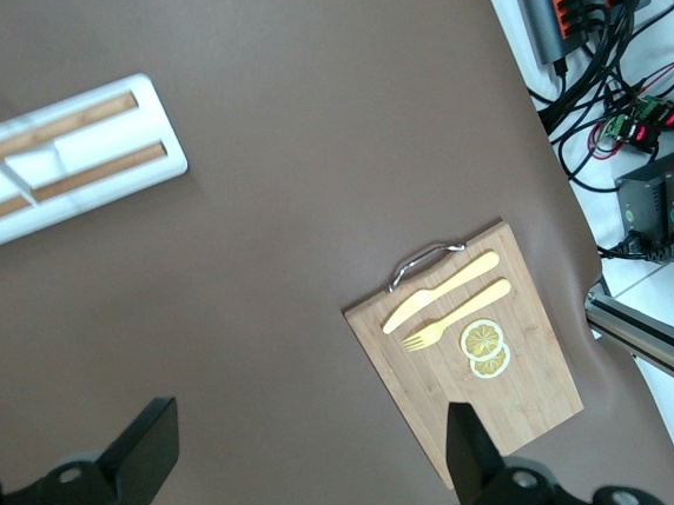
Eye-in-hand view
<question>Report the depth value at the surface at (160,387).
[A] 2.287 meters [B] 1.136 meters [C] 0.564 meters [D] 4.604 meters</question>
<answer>[C] 0.564 meters</answer>
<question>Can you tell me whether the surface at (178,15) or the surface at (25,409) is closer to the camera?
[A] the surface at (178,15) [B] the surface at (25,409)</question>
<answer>[A] the surface at (178,15)</answer>
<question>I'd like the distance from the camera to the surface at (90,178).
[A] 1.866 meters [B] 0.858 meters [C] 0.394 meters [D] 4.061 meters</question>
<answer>[C] 0.394 meters</answer>
